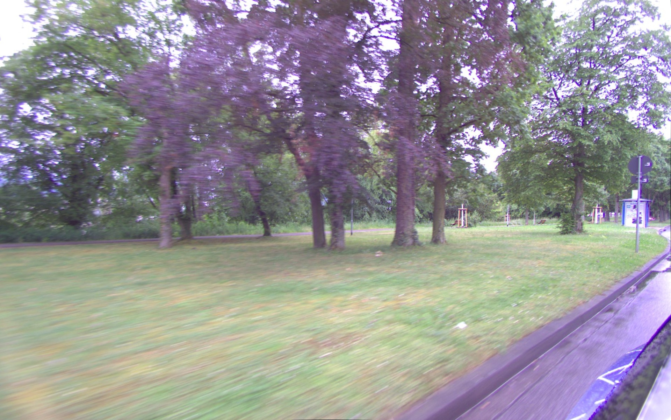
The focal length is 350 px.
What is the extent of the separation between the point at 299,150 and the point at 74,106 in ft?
24.7

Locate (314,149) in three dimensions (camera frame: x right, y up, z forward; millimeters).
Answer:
(-346, 1086, 6999)

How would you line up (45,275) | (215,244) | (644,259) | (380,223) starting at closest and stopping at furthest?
(45,275)
(644,259)
(215,244)
(380,223)

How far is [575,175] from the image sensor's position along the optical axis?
67.9 ft

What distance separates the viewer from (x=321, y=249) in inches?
524

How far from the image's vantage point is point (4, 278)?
788 cm

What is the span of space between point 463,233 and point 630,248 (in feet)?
33.3

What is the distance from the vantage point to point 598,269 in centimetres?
743

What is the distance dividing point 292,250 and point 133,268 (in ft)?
18.5

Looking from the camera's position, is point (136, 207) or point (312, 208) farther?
point (136, 207)

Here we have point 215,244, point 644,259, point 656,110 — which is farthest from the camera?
point 656,110

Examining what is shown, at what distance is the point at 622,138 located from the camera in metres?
18.5

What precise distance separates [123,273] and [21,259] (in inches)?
197

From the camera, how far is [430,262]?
829 cm

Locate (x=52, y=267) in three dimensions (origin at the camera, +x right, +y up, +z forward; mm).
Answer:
(-7297, -1566, 9108)

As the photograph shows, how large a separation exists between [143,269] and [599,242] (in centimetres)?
1537

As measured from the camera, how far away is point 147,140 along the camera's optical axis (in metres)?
6.02

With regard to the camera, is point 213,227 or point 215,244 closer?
point 215,244

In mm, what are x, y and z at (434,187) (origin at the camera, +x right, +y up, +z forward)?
(4307, 753, 14501)

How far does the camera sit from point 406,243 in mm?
11596

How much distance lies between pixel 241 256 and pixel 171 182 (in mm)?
8649

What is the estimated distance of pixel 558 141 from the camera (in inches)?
740

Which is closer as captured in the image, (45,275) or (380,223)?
(45,275)
